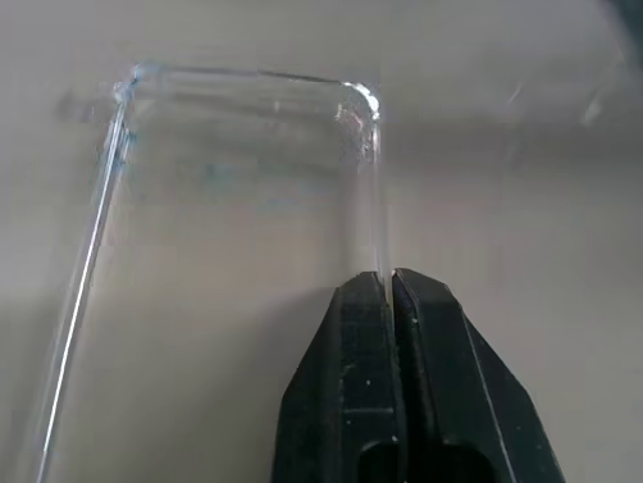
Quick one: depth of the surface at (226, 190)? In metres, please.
Approximately 0.120 m
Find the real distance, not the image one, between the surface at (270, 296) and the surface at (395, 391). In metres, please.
Approximately 0.053 m
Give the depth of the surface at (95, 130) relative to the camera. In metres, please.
Approximately 0.121 m
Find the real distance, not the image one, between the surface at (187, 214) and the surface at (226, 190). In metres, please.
Approximately 0.011 m
